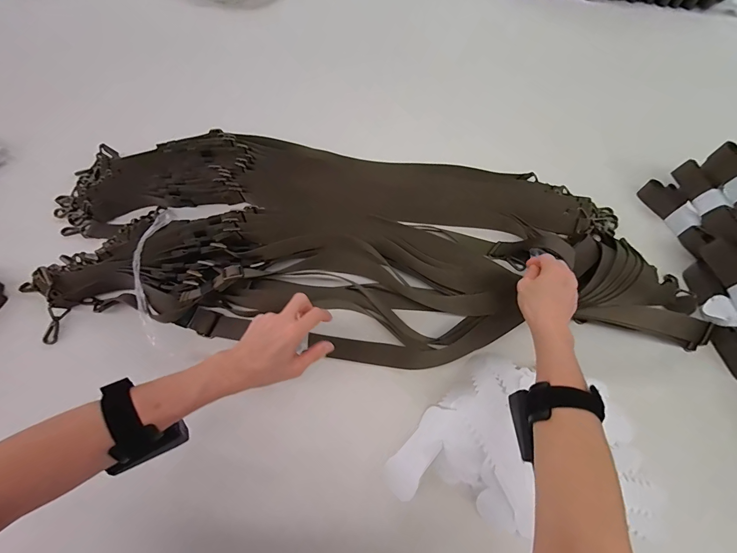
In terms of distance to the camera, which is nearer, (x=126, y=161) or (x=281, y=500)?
(x=281, y=500)

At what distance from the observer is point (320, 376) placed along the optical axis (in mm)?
500

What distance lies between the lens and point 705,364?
1.670 feet

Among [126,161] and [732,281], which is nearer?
[732,281]

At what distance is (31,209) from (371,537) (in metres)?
0.928

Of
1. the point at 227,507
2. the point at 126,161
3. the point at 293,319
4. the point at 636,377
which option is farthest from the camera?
the point at 126,161

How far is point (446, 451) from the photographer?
0.425 metres

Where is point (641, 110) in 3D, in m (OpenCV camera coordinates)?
(0.730, -0.443, 0.886)

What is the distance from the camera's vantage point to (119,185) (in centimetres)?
67.2

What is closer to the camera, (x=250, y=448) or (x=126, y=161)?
(x=250, y=448)

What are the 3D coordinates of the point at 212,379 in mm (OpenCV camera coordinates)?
(-156, 102, 330)

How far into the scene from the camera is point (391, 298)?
21.84 inches

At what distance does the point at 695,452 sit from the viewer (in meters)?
0.446

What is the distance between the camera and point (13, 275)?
0.613 meters

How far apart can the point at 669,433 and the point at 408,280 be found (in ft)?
1.389

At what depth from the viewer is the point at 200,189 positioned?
652 millimetres

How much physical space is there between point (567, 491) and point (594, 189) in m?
0.964

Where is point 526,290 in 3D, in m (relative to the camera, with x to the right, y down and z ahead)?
(0.192, 0.017, 0.403)

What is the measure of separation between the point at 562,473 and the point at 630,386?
1.071 feet

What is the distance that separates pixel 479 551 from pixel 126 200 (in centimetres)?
81.9

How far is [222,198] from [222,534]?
0.543m

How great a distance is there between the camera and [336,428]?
489mm

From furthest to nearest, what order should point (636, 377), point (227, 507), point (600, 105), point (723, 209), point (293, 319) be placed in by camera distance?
1. point (600, 105)
2. point (723, 209)
3. point (636, 377)
4. point (227, 507)
5. point (293, 319)
